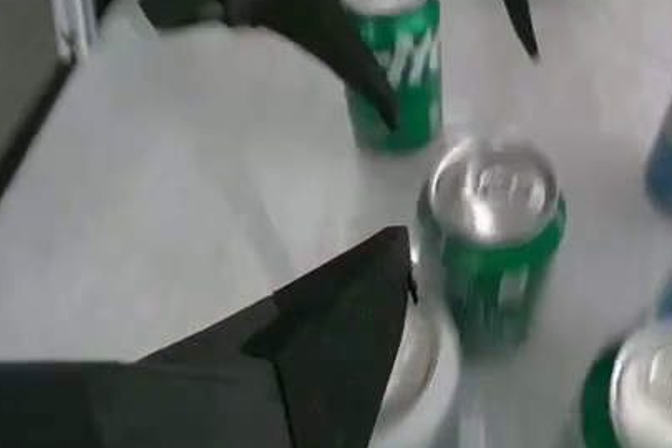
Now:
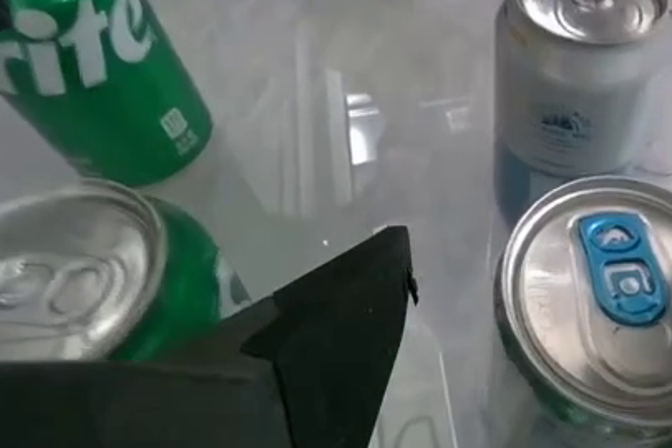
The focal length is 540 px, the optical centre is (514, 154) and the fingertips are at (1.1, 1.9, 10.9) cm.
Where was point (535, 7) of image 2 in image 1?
out of view
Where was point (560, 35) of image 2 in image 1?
out of view
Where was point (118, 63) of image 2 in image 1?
[427, 71]
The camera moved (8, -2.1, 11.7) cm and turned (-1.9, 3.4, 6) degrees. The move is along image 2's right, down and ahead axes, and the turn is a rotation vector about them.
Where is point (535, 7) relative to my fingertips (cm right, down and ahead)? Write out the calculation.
In image 1: out of view, so can't triangulate
Depth by eye: about 18.2 cm
Right of the camera = (x - centre x) * depth / focal length = (535 - 514) * 18.2 / 540 = 0.7 cm
Down from the camera = (y - centre y) * depth / focal length = (7 - 154) * 18.2 / 540 = -5.0 cm
Offset = (right, down, depth) - fingertips = (0.7, -5.0, 18.2) - (1.1, 1.9, 10.9) = (-0.4, -6.9, 7.3) cm
Between the fingers? no
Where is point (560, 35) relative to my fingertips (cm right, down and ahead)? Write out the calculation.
In image 1: out of view, so can't triangulate
Depth by eye: about 17.3 cm
Right of the camera = (x - centre x) * depth / focal length = (560 - 514) * 17.3 / 540 = 1.5 cm
Down from the camera = (y - centre y) * depth / focal length = (35 - 154) * 17.3 / 540 = -3.8 cm
Offset = (right, down, depth) - fingertips = (1.5, -3.8, 17.3) - (1.1, 1.9, 10.9) = (0.4, -5.7, 6.4) cm
Between the fingers? no
